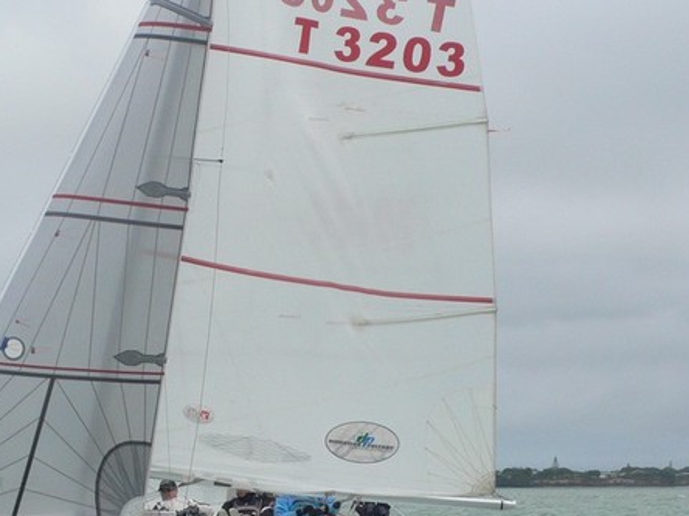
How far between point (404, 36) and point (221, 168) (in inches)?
91.4

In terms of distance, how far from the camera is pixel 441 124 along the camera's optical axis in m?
16.4

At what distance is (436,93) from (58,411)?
16.6 feet

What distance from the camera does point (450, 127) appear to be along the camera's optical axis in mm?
16434

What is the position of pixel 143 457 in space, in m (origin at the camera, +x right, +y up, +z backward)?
(-2.01, -2.00, -15.66)

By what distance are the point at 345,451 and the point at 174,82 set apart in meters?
4.17

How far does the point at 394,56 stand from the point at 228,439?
4.27 metres

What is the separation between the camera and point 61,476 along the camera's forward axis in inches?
597

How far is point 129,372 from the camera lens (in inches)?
617

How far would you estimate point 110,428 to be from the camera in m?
15.5

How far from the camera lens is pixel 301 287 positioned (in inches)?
636

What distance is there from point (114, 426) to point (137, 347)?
0.83 meters

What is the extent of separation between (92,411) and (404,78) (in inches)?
184

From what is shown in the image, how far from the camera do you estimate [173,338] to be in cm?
1579

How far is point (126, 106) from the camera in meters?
16.0

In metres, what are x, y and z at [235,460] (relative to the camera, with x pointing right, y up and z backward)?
(-1.10, -2.06, -15.91)

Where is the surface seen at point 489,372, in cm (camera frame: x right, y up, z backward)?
(150, -119, -1655)

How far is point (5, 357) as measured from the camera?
15.1 meters
